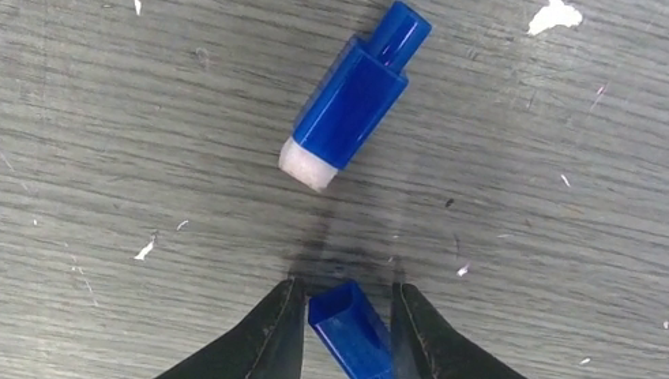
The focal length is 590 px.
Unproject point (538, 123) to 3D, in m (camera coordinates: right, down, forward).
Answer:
(0.045, -0.014, 0.129)

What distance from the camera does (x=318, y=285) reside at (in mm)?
149

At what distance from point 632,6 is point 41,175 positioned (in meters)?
0.131

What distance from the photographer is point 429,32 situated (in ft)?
0.375

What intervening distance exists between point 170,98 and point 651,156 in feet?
0.354

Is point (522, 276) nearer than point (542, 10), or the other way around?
point (542, 10)

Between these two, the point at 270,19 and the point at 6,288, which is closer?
the point at 270,19

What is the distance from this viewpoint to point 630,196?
0.451 ft

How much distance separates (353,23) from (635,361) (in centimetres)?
12.3

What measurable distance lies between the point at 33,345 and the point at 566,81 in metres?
0.149

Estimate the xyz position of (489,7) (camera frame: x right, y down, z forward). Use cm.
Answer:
(3.1, -3.6, 11.8)

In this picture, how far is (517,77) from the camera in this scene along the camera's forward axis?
4.91 inches

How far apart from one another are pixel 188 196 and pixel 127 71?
0.030 m

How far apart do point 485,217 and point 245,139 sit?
0.059 m

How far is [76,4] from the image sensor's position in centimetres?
11.9

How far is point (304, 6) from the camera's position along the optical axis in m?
0.118

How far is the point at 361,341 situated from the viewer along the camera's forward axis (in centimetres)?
14.4

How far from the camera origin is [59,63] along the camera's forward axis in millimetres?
124

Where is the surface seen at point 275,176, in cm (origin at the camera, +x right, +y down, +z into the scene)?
(-1.3, -0.3, 13.5)

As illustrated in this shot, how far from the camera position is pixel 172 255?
14.5 centimetres

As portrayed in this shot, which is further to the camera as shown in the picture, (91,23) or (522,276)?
(522,276)
